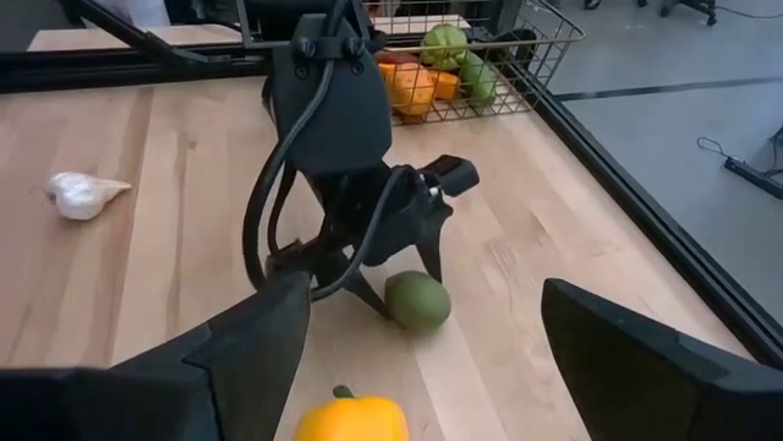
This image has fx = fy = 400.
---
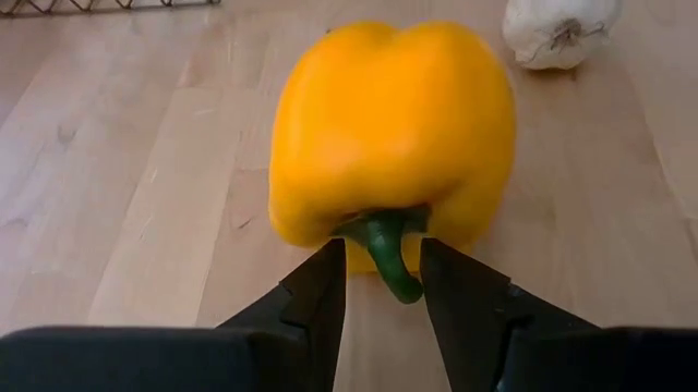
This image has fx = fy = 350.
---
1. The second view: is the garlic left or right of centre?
Right.
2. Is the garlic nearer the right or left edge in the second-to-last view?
Left.
